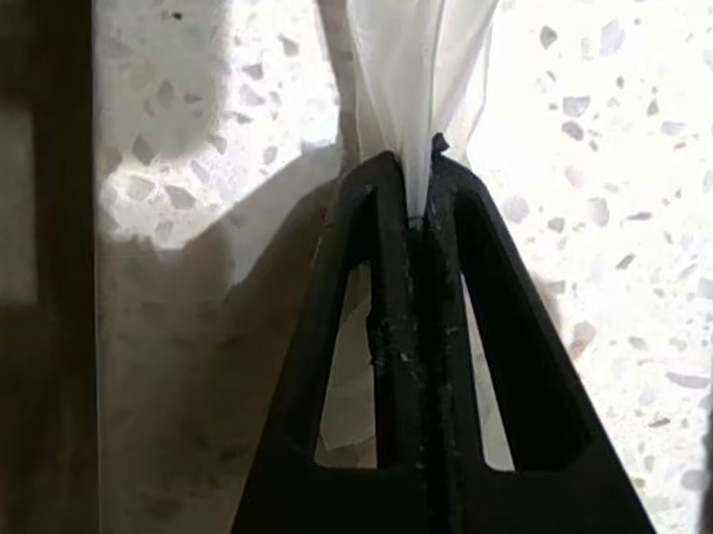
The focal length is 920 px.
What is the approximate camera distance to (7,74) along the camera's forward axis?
38.1 centimetres

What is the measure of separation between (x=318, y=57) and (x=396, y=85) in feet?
0.040

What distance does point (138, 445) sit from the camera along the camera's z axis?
0.139 metres

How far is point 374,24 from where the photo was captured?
0.426ft

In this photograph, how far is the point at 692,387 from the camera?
0.490 ft

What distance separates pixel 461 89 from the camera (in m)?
0.132

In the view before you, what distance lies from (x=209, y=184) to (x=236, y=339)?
23mm

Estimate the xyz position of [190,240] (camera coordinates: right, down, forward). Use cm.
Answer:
(-2.5, -0.4, 13.4)

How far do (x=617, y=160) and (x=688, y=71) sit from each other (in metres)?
0.017

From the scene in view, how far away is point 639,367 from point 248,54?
0.078 metres

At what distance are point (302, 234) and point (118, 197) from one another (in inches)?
1.07

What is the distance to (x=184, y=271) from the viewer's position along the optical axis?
0.135m

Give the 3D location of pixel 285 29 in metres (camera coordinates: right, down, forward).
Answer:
(-0.011, -0.034, 0.131)

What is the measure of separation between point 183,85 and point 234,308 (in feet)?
0.109

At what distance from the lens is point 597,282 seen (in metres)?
0.144

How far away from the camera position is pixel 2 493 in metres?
0.391

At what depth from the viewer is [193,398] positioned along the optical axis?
0.138 meters

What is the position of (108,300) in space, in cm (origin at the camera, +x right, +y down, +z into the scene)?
(-3.7, 0.5, 13.4)
